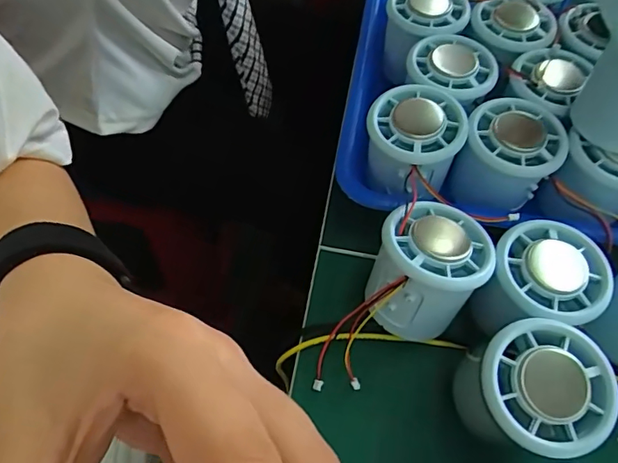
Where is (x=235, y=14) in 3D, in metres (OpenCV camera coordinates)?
(-0.076, -0.225, 0.513)

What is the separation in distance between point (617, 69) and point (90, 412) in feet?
0.912

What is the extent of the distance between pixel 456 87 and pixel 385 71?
47 millimetres

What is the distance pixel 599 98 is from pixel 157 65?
1.371 feet

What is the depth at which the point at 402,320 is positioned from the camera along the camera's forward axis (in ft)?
0.851

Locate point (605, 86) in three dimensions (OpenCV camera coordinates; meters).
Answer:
(0.157, -0.077, 0.262)

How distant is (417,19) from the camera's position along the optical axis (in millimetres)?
330

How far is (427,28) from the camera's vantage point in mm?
326

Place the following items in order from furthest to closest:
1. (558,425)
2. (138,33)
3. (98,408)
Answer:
1. (138,33)
2. (558,425)
3. (98,408)

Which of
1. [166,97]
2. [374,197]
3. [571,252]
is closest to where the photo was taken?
[571,252]

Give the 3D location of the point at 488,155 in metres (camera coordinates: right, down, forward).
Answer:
(0.099, -0.042, 0.276)

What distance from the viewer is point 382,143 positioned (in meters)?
0.276

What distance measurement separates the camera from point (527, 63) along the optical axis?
1.030 feet

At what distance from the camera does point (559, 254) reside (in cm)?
25.0

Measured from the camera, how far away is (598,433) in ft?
0.673

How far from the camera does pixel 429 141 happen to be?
278 mm

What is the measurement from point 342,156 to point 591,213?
14.8 cm

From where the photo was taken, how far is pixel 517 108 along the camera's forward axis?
292mm

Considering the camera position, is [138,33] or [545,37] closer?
[545,37]

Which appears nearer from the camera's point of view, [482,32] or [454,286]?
[454,286]

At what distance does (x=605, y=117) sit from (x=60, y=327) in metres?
0.280

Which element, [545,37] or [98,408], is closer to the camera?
[98,408]

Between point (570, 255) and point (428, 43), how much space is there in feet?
0.525
